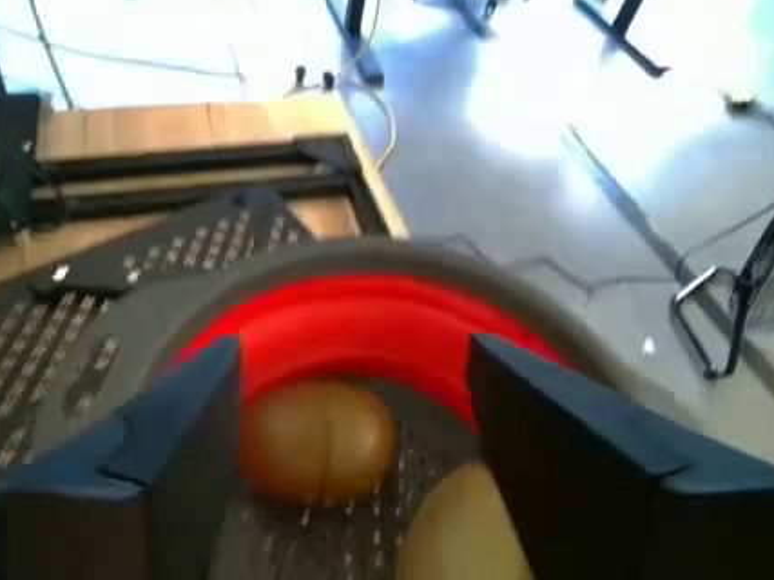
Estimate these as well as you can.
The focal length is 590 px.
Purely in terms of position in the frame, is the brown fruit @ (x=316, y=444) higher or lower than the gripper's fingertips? Lower.
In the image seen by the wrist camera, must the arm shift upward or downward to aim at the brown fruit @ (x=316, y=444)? Down.
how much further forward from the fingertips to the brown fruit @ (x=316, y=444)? About 0.099 m.
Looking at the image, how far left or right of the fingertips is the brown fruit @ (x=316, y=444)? Left: 0.008 m.
